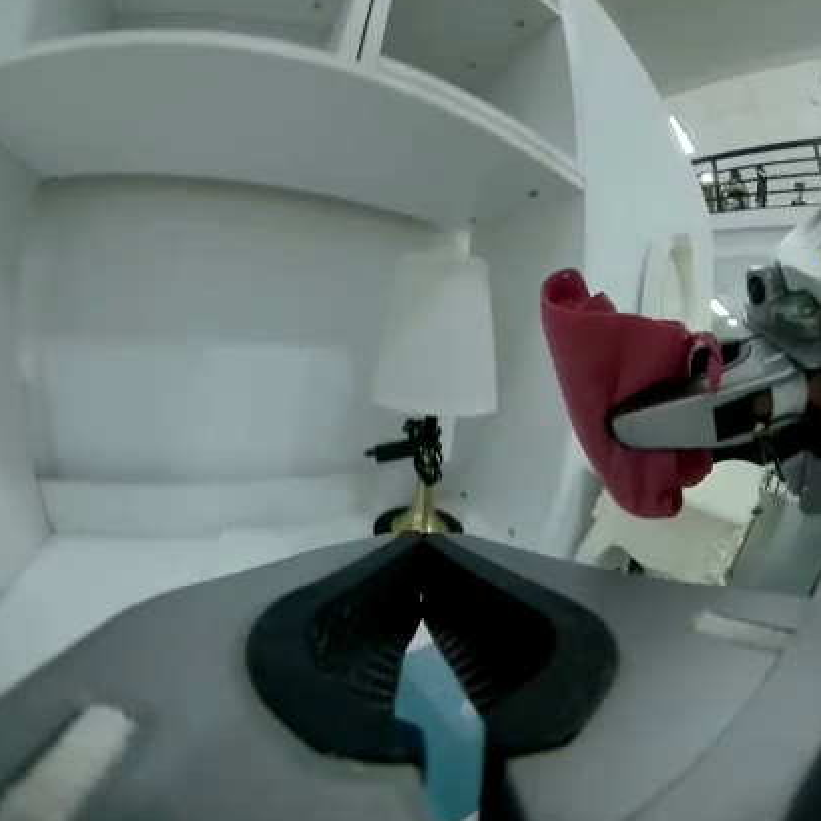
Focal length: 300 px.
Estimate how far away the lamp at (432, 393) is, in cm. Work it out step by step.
True span: about 13.5 cm
Opposite edges: (375, 389), (497, 398)
Span in pixels = sqrt((497 - 375)^2 + (398 - 389)^2) = 122 px
Depth = focal length * true span / span in pixels = 300 * 13.5 / 122 = 33.2 cm
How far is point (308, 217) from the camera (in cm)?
37.8
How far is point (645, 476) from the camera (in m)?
0.143
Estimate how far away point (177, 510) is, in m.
0.337
